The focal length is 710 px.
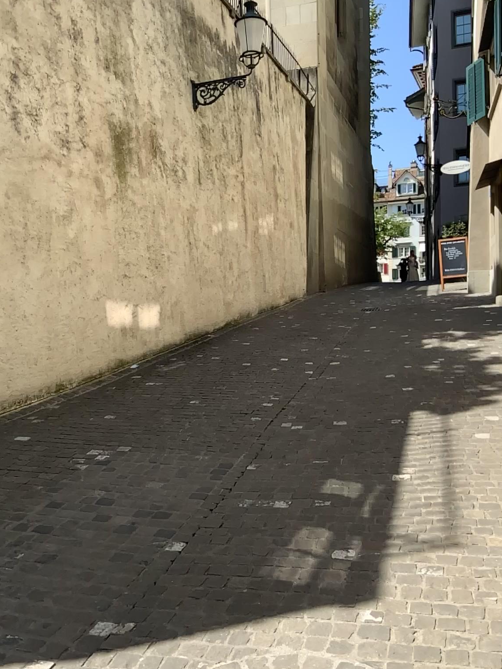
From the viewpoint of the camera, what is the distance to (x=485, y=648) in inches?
96.9

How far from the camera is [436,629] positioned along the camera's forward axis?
8.54 ft

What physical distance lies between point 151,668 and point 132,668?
7 cm

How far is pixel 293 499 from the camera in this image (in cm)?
404

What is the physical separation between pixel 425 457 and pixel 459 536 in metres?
1.20

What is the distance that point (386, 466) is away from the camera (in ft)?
14.6

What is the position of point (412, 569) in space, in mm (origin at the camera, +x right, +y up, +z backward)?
(703, -1022, -3070)

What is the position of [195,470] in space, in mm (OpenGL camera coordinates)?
(-375, -908, -4689)

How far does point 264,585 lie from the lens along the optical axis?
305cm

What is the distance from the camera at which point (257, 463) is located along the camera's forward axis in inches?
187

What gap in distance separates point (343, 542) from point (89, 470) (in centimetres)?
205

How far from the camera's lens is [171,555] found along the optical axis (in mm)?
3413

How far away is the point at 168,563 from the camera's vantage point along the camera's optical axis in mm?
3343

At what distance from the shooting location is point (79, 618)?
9.34 ft

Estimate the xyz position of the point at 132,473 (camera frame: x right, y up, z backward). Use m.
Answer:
(-0.79, -0.93, -4.67)
